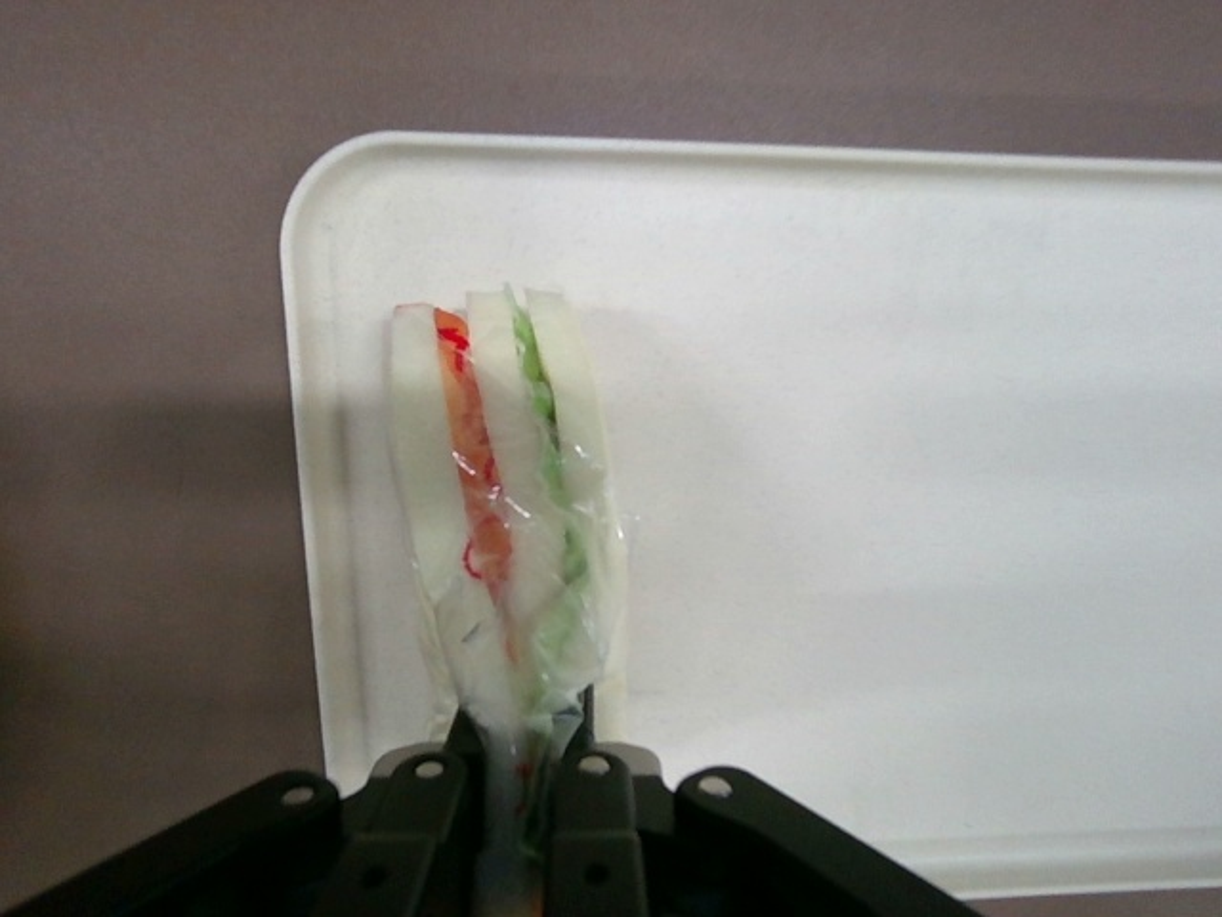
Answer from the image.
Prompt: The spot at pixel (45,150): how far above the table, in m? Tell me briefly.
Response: Its height is 0.000 m.

